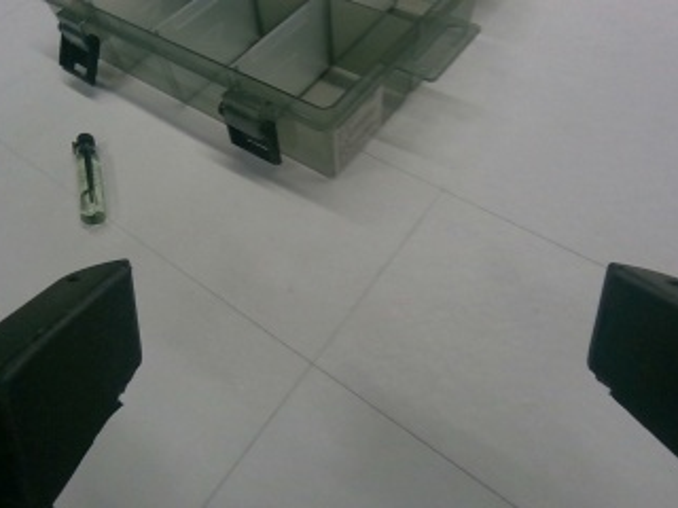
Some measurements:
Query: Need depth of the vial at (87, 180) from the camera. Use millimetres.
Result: 202 millimetres.
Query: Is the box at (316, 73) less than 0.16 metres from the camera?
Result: No.
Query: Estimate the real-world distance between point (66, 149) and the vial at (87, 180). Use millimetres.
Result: 37 millimetres.
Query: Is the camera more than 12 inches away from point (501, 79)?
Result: No.
